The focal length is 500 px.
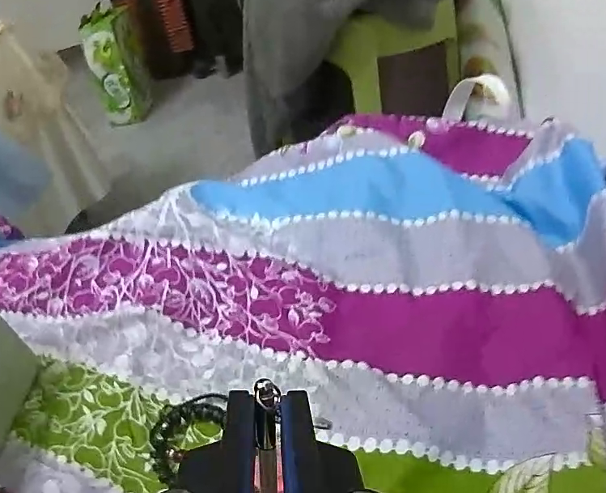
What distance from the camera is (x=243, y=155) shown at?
48.42 inches

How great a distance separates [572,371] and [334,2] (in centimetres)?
51.8

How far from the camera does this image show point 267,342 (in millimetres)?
292

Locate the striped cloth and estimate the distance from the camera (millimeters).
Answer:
(427, 319), 286 millimeters

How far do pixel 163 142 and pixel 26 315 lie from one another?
1108 mm

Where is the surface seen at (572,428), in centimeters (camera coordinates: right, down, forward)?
(13.8, 8.8, 21.2)

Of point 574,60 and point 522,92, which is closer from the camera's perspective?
point 574,60

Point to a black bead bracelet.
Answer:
[176, 426]

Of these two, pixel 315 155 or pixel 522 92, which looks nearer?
pixel 315 155

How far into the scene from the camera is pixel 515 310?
0.905ft

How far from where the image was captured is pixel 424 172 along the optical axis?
13.97 inches

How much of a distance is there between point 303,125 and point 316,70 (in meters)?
0.158

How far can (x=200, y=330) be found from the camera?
0.303 metres

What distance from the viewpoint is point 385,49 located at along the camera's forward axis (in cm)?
64.8

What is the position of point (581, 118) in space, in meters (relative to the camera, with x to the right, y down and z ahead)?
(0.347, -0.161, 0.535)

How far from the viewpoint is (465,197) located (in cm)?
33.6

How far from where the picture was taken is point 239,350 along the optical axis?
0.287 metres

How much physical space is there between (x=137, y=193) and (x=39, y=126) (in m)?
0.416

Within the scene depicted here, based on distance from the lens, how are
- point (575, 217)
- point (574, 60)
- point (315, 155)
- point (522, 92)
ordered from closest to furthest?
point (575, 217), point (315, 155), point (574, 60), point (522, 92)

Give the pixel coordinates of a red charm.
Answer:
[265, 462]
